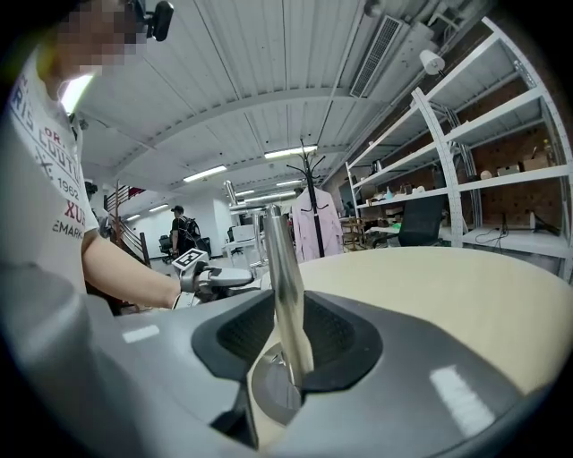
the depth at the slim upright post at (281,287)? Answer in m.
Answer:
0.10 meters
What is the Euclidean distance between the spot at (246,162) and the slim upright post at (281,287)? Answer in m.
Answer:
3.95 meters
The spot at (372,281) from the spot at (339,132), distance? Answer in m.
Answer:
3.53 meters
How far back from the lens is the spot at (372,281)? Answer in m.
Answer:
0.36 meters
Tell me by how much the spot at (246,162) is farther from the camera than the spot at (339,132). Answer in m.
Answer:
0.68 meters
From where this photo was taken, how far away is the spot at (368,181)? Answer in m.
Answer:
1.96 meters
